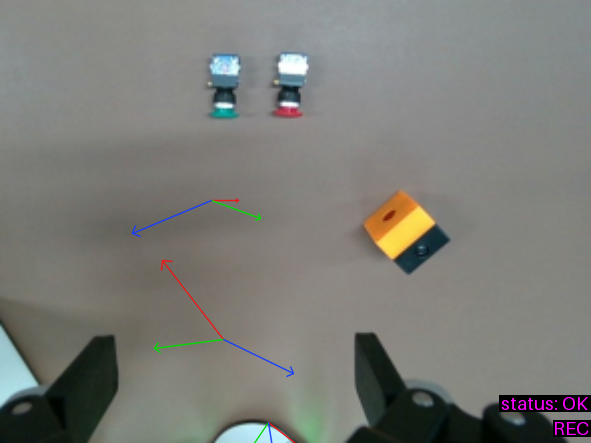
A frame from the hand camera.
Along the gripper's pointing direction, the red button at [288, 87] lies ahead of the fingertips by 37 centimeters.
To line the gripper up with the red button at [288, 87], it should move 5 centimeters to the right and 15 centimeters up.
